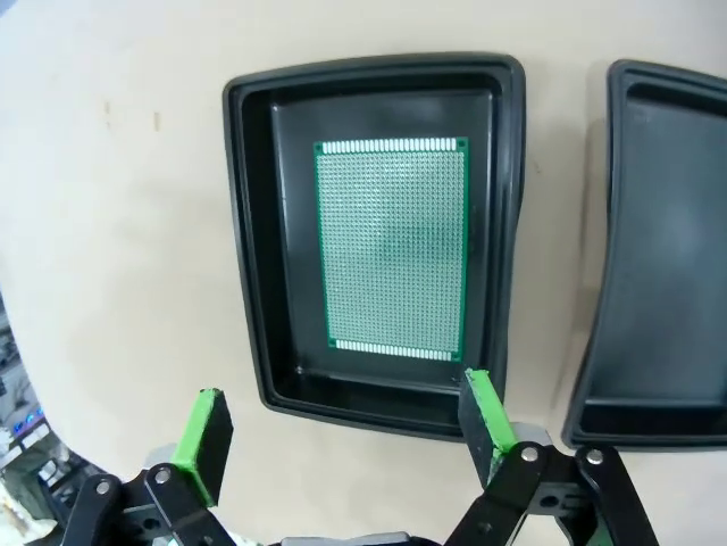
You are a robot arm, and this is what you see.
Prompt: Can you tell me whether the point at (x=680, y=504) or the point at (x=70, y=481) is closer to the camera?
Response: the point at (x=680, y=504)

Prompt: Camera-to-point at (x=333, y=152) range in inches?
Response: 8.0 inches

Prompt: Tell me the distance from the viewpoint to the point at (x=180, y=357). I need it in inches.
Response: 11.6 inches

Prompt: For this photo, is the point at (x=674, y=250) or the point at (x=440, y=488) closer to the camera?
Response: the point at (x=674, y=250)

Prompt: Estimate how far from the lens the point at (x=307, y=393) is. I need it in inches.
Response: 9.5 inches

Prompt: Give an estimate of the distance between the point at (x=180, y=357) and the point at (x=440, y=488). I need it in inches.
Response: 8.5 inches

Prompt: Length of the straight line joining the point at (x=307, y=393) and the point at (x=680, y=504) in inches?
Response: 11.4 inches

